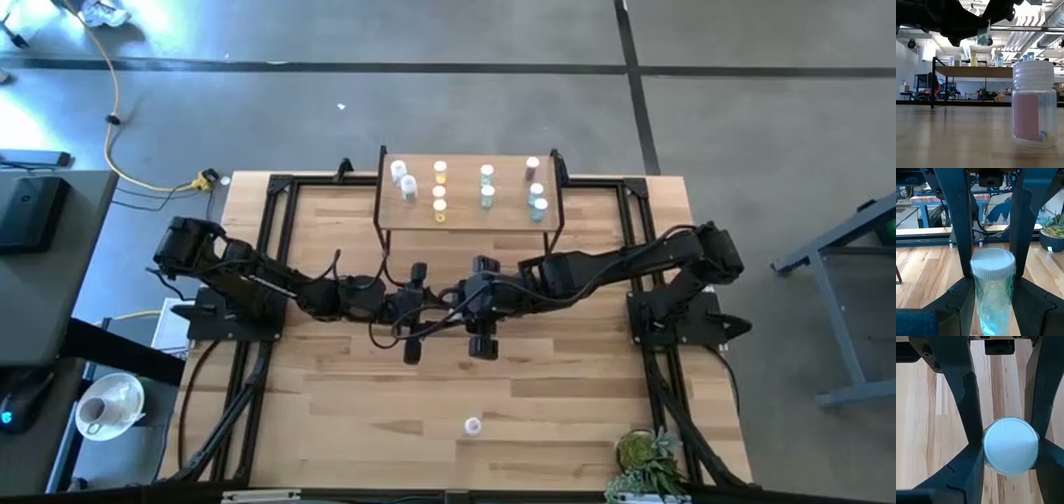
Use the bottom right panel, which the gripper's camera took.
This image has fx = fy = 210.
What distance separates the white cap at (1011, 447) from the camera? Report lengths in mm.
96
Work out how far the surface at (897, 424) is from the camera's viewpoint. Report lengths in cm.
32.1
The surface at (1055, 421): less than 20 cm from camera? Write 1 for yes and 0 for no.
0
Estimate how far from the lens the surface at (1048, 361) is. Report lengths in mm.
112
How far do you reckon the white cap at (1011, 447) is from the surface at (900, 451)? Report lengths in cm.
25.1
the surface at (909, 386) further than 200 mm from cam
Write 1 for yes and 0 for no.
1
